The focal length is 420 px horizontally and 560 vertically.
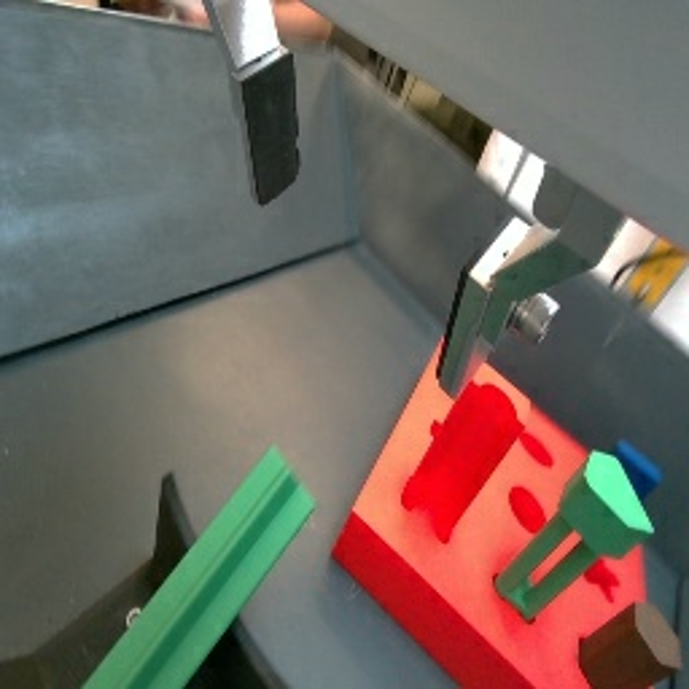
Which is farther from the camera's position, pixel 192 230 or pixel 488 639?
pixel 192 230

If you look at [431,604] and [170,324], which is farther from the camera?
[170,324]

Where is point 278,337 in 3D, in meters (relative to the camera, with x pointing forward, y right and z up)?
(0.447, -0.062, 0.005)

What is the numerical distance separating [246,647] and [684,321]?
0.701 meters

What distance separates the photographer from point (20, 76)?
0.335 meters

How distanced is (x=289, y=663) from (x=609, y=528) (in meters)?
0.206

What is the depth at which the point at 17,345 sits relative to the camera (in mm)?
322

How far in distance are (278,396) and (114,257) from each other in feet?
0.577

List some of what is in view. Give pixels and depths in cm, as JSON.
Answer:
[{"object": "peg", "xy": [216, 571], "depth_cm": 20.2}]

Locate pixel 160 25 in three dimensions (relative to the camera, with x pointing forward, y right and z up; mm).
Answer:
(423, -180, 243)

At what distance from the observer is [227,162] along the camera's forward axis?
1.540 ft

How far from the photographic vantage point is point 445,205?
1.824 ft

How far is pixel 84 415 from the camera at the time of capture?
320 mm

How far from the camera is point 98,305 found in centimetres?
36.4

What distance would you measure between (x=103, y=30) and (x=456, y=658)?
49.4cm

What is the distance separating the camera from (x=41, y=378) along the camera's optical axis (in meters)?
0.324

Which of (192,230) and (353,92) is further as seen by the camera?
(353,92)

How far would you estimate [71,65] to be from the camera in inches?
14.26
